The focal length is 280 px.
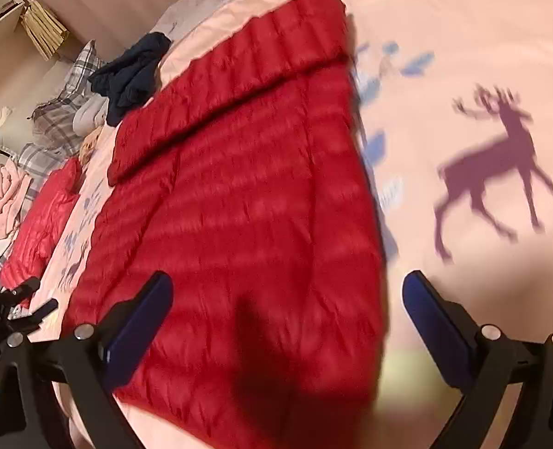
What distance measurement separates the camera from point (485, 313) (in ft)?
0.330

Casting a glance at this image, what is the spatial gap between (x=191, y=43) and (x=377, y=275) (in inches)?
29.20

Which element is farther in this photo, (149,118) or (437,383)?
(149,118)

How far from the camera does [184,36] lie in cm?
61.1

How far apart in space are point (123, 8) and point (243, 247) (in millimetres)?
1703

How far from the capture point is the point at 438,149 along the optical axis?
0.505ft

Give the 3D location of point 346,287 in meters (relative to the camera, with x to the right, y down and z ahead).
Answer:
(0.033, 0.031, 0.130)

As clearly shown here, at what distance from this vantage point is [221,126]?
276 millimetres

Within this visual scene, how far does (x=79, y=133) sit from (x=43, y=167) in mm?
211

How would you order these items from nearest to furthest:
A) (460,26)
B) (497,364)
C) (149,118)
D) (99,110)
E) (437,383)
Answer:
(497,364), (437,383), (460,26), (149,118), (99,110)

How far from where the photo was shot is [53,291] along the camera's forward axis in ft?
1.579

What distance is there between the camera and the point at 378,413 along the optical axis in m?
0.107

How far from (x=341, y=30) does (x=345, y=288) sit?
9.93 inches

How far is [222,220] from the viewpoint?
0.660ft

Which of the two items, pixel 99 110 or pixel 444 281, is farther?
pixel 99 110

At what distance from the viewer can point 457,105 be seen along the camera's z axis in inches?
6.15

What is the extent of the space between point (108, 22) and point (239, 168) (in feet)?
5.613

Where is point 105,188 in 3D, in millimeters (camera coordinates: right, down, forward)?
(-379, -70, 543)

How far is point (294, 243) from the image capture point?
0.161m

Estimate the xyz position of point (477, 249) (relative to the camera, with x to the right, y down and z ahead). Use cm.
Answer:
(9.9, 1.5, 11.5)

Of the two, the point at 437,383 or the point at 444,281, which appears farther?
the point at 444,281

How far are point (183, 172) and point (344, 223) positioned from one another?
190 mm

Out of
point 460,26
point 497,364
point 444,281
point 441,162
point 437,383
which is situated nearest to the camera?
point 497,364
